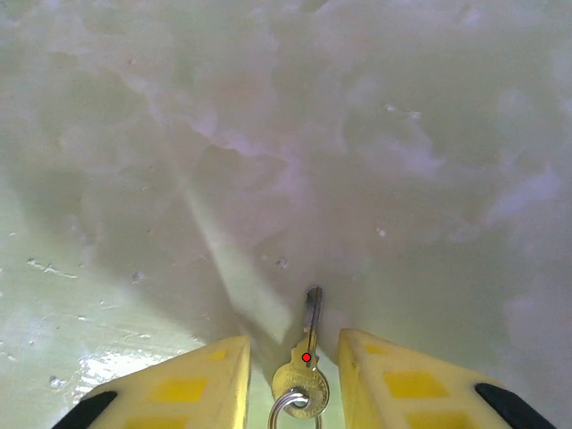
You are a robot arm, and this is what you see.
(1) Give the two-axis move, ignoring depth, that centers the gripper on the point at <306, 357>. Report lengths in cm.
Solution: right: 0.3, down: 0.2
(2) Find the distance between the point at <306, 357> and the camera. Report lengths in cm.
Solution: 9.3
